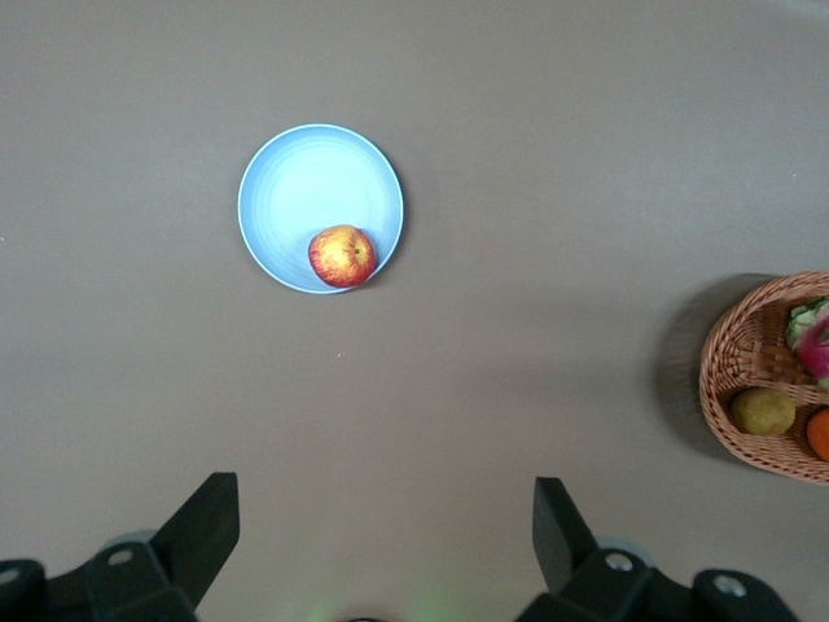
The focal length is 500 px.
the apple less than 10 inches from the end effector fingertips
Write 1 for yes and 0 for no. 0
